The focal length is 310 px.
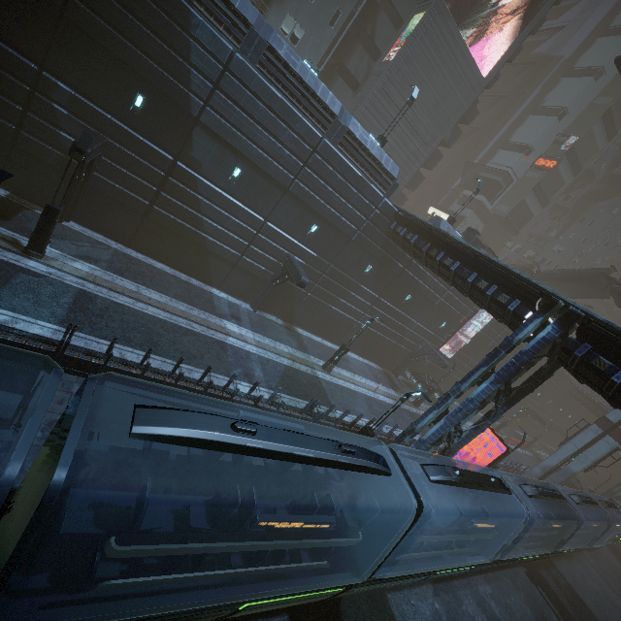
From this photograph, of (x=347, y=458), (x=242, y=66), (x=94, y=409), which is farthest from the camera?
(x=242, y=66)

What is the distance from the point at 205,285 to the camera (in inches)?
830

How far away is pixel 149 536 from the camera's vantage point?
6.77 m

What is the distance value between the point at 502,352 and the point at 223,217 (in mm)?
16645

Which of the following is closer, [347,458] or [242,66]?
[347,458]

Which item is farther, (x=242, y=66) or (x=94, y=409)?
(x=242, y=66)

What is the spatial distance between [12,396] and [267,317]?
52.2 ft

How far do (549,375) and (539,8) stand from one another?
128ft

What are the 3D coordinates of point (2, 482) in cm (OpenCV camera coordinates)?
(-340, 190, 342)

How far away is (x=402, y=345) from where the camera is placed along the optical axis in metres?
31.5

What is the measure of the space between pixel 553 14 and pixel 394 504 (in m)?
81.9

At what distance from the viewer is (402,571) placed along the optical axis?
31.2 feet

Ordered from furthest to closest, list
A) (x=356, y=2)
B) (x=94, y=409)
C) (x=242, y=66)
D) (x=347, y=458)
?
(x=356, y=2) > (x=242, y=66) > (x=94, y=409) > (x=347, y=458)

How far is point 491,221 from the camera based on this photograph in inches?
2030

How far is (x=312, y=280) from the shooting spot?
24.0m

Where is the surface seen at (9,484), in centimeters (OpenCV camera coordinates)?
(-335, 194, 346)

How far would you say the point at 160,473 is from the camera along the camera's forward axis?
6133mm

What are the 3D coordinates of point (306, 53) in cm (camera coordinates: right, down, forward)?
(-37, -2156, 2608)

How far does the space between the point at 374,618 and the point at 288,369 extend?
11.7 m

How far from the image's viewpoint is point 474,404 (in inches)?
538

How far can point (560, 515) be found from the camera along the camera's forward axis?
1716cm

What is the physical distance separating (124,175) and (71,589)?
1722 centimetres
